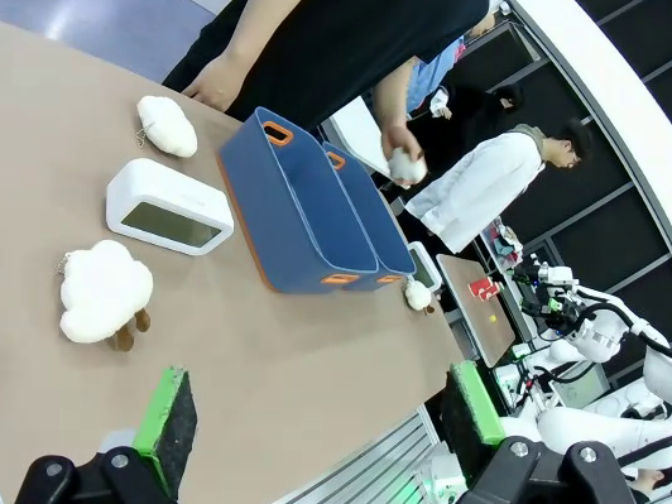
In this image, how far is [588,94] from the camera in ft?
12.858

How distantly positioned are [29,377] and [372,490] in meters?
0.706

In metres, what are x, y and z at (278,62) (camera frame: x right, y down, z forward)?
(-0.116, -0.391, 0.885)

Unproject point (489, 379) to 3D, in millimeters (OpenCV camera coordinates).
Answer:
(689, 568, 1921)

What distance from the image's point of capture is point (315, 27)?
83.0cm

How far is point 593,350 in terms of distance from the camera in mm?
1100

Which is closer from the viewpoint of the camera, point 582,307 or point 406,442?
point 406,442

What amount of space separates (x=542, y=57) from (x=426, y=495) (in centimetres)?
452.0

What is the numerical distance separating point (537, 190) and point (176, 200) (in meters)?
4.753

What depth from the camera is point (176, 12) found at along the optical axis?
273.5 centimetres

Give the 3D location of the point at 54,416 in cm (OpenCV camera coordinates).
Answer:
(-20.8, 12.2, 28.0)

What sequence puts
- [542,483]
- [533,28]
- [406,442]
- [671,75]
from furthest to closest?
[533,28], [671,75], [406,442], [542,483]

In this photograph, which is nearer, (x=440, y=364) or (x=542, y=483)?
(x=542, y=483)

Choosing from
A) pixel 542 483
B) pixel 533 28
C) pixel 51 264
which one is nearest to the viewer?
pixel 542 483

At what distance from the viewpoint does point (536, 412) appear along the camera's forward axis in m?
2.227

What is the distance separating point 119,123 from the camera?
0.509 m

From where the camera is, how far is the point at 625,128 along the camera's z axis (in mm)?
3750

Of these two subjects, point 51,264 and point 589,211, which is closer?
point 51,264

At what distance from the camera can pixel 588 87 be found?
12.779 feet

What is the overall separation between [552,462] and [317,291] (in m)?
0.594

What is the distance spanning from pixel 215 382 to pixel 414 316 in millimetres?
684

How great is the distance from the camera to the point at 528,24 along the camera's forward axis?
4.151m

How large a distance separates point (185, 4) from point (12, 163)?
10.526 feet
